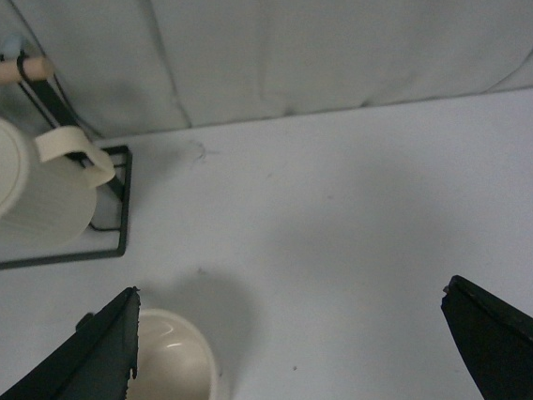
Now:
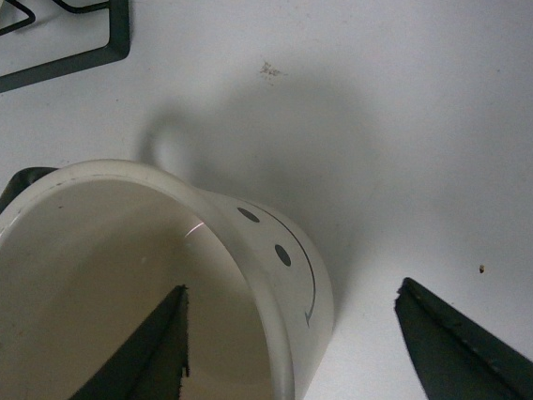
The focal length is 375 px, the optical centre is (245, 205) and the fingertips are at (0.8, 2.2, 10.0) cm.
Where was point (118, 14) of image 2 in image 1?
[124, 235]
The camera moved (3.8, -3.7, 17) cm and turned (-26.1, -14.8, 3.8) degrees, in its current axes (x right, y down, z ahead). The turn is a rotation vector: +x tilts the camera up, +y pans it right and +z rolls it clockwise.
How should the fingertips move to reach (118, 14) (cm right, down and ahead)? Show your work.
In image 1: (124, 235)
Lens distortion: small
With the camera's turn undone = (124, 235) rotated by (26.1, 14.8, -3.8) degrees = (218, 64)
Parallax in x = 218 - 118 = 100 px
Pixels from centre = 218 - 245 = -27 px
Depth = (focal length * move right - pixels from centre * move ahead) / parallax = (375 * 3.8 - (-27) * 17) / 100 = (1425 - (-459)) / 100 = 1884 / 100 = 18.8 cm
Right of the camera = (x - centre x) * depth / focal length = (118 - 245) * 18.8 / 375 = -6.4 cm
Down from the camera = (y - centre y) * depth / focal length = (14 - 205) * 18.8 / 375 = -9.6 cm
Offset = (right, down, depth) - fingertips = (-6.4, -9.6, 18.8) - (0.8, 2.2, 10.0) = (-7.2, -11.8, 8.8) cm
Between the fingers? no
